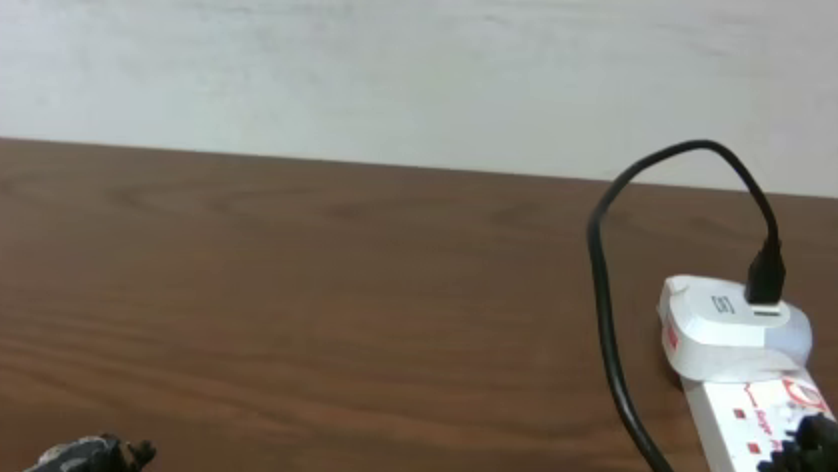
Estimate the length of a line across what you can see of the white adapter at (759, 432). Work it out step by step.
Real size ≈ 6.4 cm
Edge pixels: (705, 452), (829, 408)
Size in pixels = √((829 - 705)² + (452 - 408)²) = 132 px
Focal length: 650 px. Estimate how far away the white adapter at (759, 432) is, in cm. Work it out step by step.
Depth = focal length · real size / size in pixels = 650 · 6.4 / 132 = 31.5 cm
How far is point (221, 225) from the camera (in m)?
0.52
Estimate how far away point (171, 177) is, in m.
0.59
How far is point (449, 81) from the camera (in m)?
0.59
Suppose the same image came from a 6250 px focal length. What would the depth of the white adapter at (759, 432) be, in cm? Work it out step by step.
Depth = focal length · real size / size in pixels = 6250 · 6.4 / 132 = 303.0 cm
